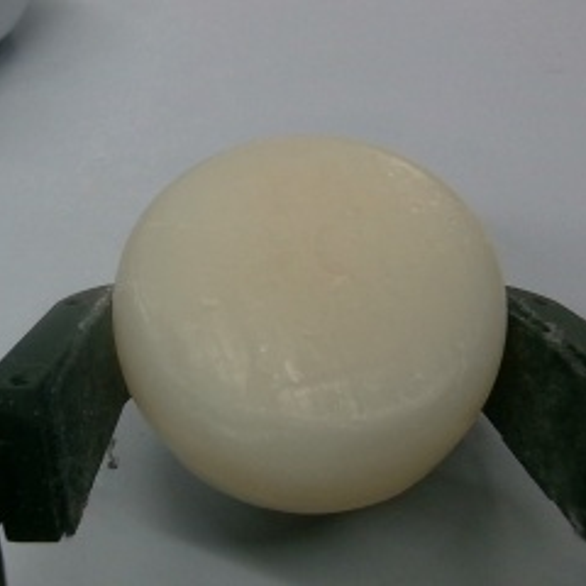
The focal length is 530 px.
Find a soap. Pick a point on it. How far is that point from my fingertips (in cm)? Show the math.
Where the fingertips would meet: pixel (299, 323), depth ≈ 11.2 cm
Soap: pixel (311, 299), depth ≈ 7.4 cm
Ahead = object depth - fingertip depth = 7.4 - 11.2 = -3.8 cm
Right of the fingertips ≈ -0.1 cm
Down from the fingertips ≈ -0.6 cm
Straight-line distance = √(ahead² + right² + down²) = √((-3.8)² + (-0.1)² + (-0.6)²) = 3.8 cm
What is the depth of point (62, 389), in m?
0.07
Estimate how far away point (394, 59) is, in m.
0.17
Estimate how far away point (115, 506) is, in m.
0.11
